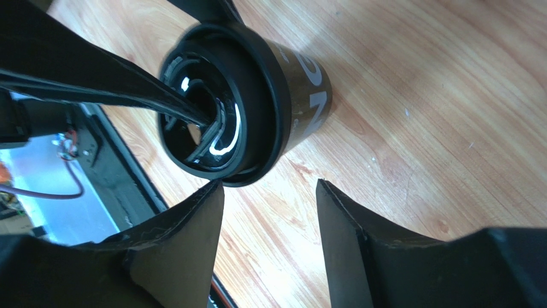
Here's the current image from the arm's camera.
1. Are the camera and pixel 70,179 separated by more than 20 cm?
yes
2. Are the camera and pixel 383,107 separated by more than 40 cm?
no
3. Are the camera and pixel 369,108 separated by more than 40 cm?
no
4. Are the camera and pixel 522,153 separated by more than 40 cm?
no
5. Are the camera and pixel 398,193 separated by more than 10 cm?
yes
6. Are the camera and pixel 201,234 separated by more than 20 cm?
no
